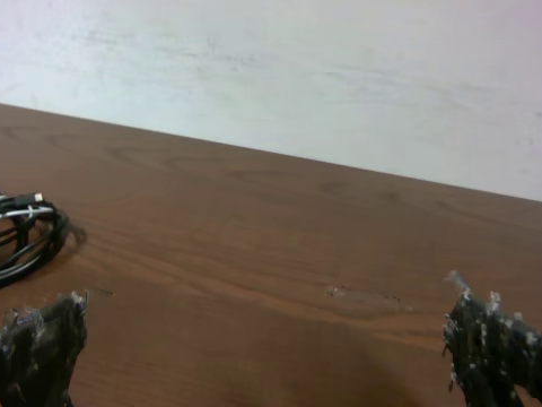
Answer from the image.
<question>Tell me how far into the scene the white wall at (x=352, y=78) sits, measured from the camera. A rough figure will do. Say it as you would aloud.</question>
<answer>fifty-five centimetres</answer>
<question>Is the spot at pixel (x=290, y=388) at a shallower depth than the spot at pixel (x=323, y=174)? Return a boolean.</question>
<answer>true</answer>
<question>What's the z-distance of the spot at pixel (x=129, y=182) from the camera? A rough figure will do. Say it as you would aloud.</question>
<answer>forty-nine centimetres</answer>
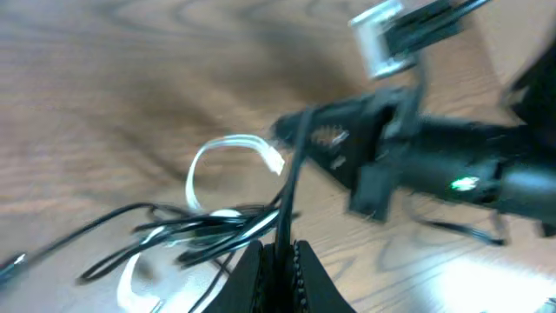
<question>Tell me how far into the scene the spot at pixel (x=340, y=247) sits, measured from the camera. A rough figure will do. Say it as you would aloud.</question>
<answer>forty-five centimetres</answer>
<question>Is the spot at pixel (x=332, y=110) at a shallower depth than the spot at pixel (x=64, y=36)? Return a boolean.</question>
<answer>true</answer>
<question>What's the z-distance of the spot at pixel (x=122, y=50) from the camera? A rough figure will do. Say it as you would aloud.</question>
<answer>thirty-seven centimetres</answer>
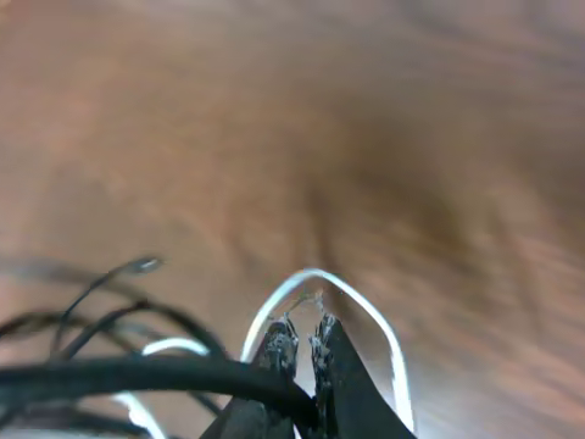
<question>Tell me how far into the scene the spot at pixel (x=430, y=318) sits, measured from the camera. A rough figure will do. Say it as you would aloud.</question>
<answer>twenty-five centimetres</answer>
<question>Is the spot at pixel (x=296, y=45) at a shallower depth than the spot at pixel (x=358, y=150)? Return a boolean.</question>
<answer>false</answer>
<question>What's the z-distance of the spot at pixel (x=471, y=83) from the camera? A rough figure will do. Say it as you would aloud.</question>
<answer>twenty-seven centimetres</answer>
